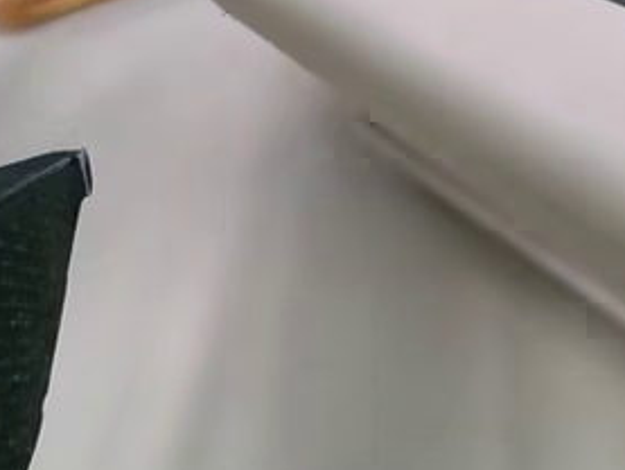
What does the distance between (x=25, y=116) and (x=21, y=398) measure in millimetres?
350

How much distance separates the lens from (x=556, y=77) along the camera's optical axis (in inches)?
3.99

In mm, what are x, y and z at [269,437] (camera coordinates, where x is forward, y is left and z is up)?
(255, 12, -55)

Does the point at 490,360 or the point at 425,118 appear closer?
the point at 425,118

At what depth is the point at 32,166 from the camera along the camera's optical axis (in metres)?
0.093

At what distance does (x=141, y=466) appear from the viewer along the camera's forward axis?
0.843 ft

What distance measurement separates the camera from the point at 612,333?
0.839 ft

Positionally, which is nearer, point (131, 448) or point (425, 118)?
point (425, 118)

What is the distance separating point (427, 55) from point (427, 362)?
16.0cm

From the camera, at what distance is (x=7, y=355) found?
0.082m

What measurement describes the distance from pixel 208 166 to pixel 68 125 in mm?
85

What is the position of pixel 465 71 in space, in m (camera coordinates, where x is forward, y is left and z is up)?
(0.110, -0.019, 0.021)

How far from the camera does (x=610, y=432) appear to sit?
0.767 ft

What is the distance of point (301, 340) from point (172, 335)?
43 millimetres

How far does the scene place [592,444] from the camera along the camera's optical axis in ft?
0.764

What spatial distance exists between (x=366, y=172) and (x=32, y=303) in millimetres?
248

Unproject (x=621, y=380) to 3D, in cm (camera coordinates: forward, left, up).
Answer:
(24.4, -8.4, -3.9)

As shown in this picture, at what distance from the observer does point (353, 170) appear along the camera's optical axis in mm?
333

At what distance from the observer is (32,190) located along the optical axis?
8.9 centimetres
